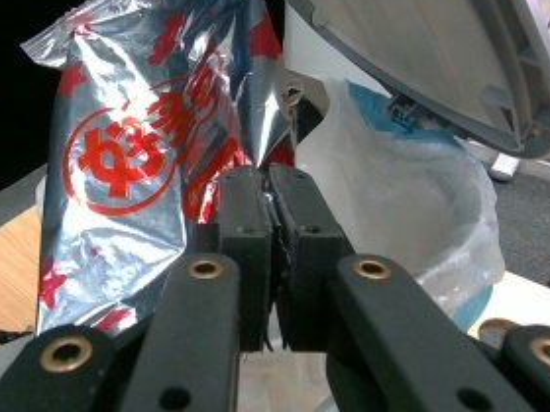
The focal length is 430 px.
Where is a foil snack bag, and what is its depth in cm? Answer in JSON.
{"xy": [164, 51], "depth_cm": 15.7}
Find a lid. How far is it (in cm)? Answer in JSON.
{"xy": [421, 6], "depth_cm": 15.5}
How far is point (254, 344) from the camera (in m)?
0.08
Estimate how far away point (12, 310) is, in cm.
45.5
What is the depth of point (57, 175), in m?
0.13
